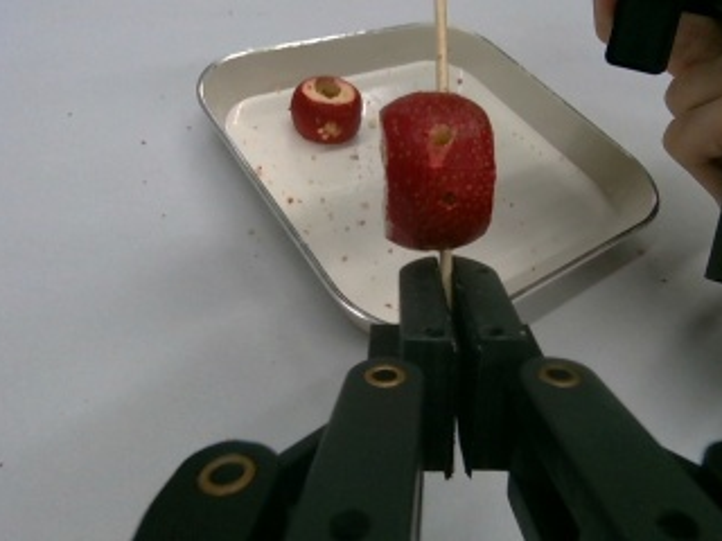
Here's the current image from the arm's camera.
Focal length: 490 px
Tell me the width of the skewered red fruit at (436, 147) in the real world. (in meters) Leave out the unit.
0.019

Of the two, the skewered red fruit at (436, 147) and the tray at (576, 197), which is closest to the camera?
skewered red fruit

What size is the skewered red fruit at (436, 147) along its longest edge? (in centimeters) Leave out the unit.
2.7

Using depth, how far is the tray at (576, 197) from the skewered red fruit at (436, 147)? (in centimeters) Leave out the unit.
15.2

